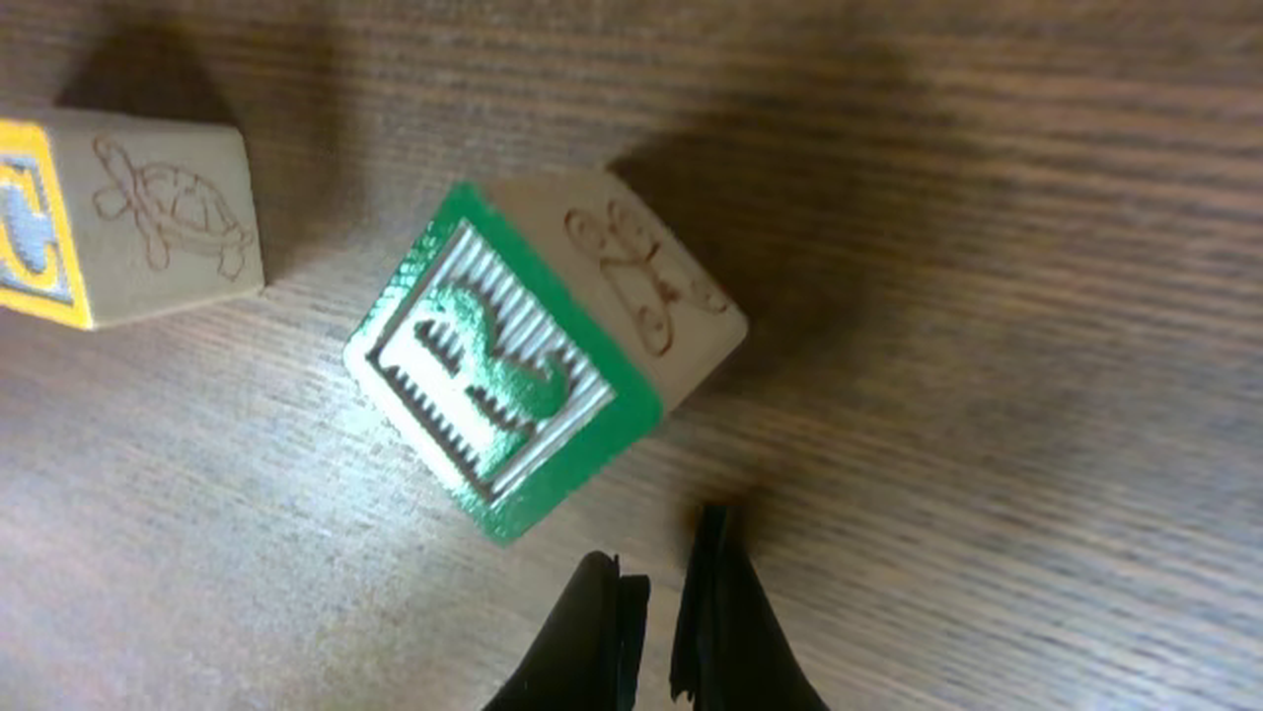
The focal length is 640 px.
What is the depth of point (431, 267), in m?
0.07
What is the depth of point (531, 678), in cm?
5.8
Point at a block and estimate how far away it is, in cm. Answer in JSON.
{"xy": [549, 324], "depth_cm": 6.1}
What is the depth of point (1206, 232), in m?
0.06
